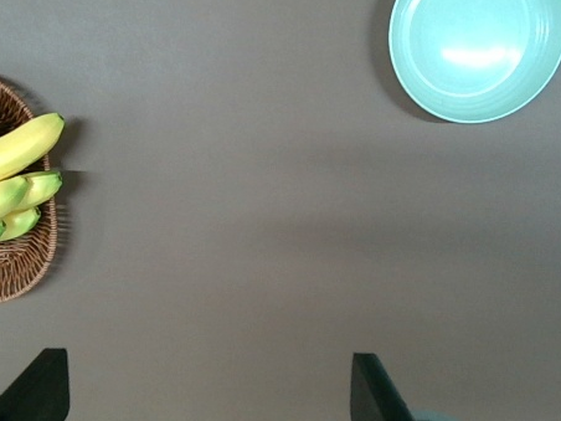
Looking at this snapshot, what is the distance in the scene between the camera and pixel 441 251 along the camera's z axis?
0.622 metres

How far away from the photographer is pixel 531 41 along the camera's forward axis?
56.1cm

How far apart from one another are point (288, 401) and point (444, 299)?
246mm

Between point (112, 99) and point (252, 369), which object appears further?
point (252, 369)

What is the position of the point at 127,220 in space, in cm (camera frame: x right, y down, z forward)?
(-18.8, 1.2, 57.7)

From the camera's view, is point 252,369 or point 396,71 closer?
point 396,71

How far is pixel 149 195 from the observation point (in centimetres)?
57.3

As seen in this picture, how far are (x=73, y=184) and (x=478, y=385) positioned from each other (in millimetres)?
588

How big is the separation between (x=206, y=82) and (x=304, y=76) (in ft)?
0.372

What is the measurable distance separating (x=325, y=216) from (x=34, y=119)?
0.349 meters

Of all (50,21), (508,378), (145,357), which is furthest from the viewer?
(508,378)

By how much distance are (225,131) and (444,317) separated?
37.0 centimetres

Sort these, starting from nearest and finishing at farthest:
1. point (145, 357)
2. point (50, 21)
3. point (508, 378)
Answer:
point (50, 21)
point (145, 357)
point (508, 378)

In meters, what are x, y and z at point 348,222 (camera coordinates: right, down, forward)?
(0.082, 0.015, 0.602)

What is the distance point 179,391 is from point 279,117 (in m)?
0.383

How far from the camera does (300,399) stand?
65.5 cm

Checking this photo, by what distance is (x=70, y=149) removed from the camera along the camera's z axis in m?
0.551

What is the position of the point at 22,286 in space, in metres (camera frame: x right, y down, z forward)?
(-0.309, 0.091, 0.553)

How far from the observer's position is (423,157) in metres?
0.591

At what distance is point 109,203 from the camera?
570 mm

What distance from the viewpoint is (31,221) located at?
520mm

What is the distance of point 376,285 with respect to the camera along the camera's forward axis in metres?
0.625

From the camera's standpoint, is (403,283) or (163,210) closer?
(163,210)
